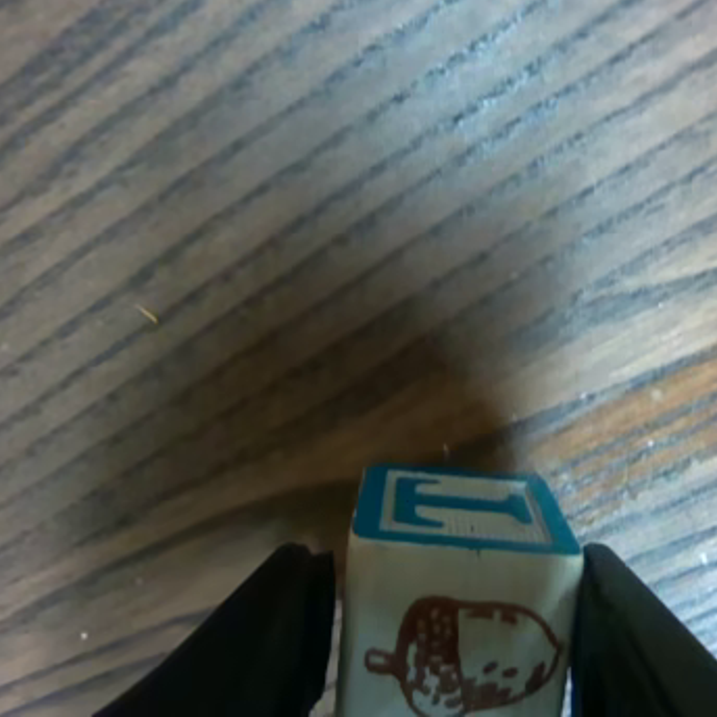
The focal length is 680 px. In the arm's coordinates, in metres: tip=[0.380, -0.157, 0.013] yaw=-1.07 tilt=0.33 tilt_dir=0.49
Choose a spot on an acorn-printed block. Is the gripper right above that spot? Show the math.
Acorn-printed block: pixel (463, 553)
Where the gripper would land: (420, 582)
Error right in the picture ~ 0.005 m
Error up in the picture ~ 0.012 m
Picture right, in the arm's axes = (cos(yaw), sin(yaw)) = (cos(-1.07), sin(-1.07)) = (0.480, -0.877)
Picture up, in the arm's axes = (-sin(yaw), cos(yaw)) = (0.877, 0.480)
Move = error right * picture right + error up * picture up = 0.005 * (0.480, -0.877) + 0.012 * (0.877, 0.480) = (0.013, 0.001) m
Goal = tip + move = (0.380, -0.157) + (0.013, 0.001) = (0.393, -0.156) m
Length of the move = sqrt(0.013**2 + 0.001**2) = 0.013 m
Lined up (within 0.02 m)? 0.013 < 0.02, so yes
